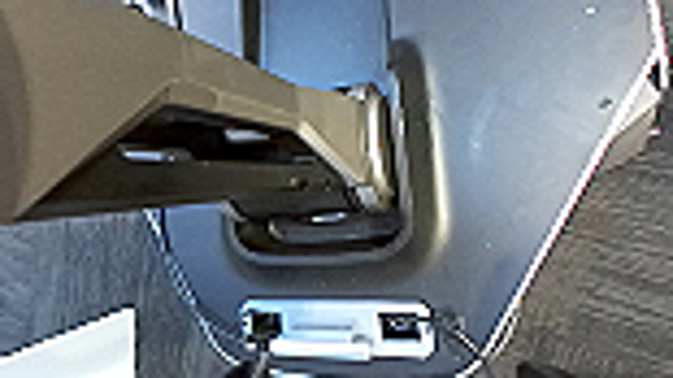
> Check the photo: how much farther is the surface at (214,236) than the surface at (45,32) in cm? Round it.
The surface at (214,236) sits 38cm further back.
> How far away from the viewer does the surface at (288,336) sit in cm? Round it.
Its depth is about 43cm.
> Is it the surface at (162,54) or the surface at (280,349) that's closer to the camera?
The surface at (162,54) is closer.
> Check whether the distance from the camera to the surface at (553,271) exceeds 28cm.
Yes.
> How far from the surface at (288,336) is the surface at (553,271) in cm? Round it.
About 47cm, straight-line.
> Straight-line distance, the surface at (45,32) to the surface at (162,54) in cm? Round it.
Roughly 5cm.
